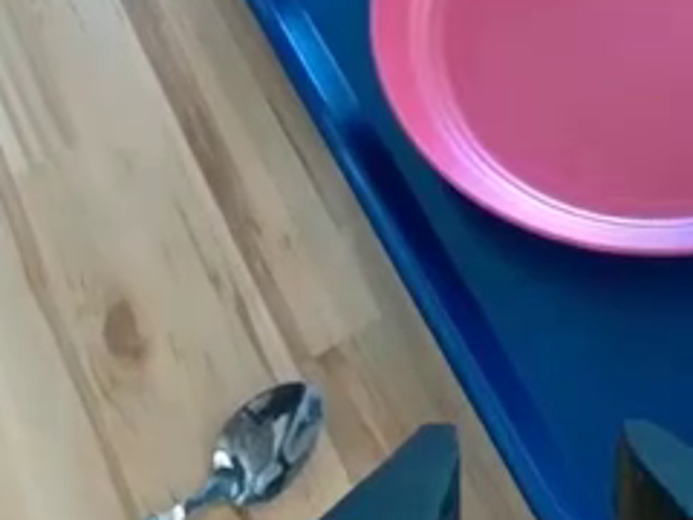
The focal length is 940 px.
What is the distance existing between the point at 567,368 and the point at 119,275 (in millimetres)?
217

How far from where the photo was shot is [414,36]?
42.7 centimetres

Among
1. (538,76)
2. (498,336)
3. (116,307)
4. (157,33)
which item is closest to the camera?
(498,336)

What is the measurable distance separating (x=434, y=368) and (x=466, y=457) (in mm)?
41

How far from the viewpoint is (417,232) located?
0.407m

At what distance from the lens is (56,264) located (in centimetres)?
47.1

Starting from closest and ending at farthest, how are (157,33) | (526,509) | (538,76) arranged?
(526,509) → (538,76) → (157,33)

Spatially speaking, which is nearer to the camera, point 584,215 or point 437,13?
point 584,215

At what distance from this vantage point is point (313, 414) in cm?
40.0

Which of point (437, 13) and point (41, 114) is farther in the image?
point (41, 114)

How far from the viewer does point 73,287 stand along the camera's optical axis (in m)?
0.463

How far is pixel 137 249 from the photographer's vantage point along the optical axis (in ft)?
1.512

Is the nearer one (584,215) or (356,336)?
(584,215)

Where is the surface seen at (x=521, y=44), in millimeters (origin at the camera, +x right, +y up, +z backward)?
(80, 98, -424)

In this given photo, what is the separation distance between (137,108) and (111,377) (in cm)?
14.0

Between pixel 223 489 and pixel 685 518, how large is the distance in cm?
34.4

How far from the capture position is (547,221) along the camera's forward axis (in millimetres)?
364

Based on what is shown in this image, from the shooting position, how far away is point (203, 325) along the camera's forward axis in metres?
0.436

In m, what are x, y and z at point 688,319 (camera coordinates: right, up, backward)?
(0.140, -0.024, -0.368)

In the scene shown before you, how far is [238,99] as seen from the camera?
475mm

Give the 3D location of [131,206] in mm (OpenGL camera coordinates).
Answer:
(-103, 25, -471)

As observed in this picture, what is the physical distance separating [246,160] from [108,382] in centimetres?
12.2

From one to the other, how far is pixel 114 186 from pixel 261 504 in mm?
179
